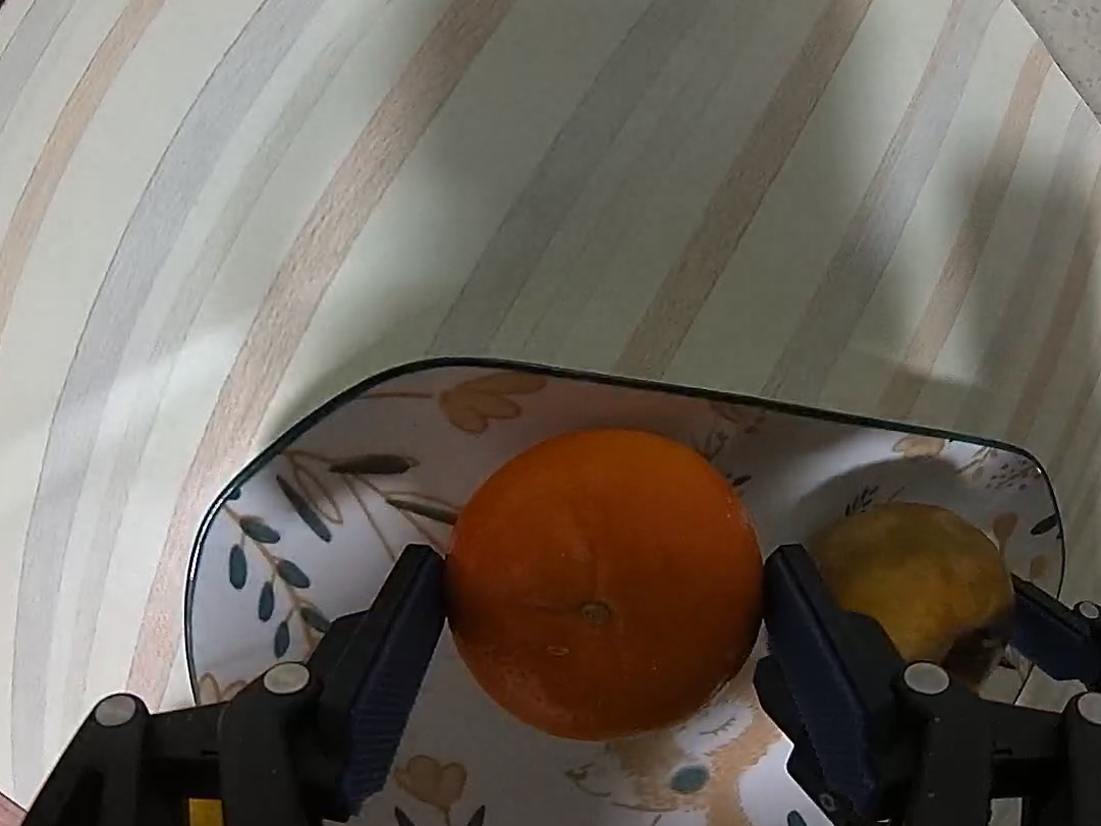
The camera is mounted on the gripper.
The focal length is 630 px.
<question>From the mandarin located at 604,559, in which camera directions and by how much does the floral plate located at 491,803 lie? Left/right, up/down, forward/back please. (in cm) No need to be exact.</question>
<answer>3 left, then 9 down, then 5 forward</answer>
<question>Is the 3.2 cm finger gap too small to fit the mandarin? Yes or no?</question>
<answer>Yes.</answer>
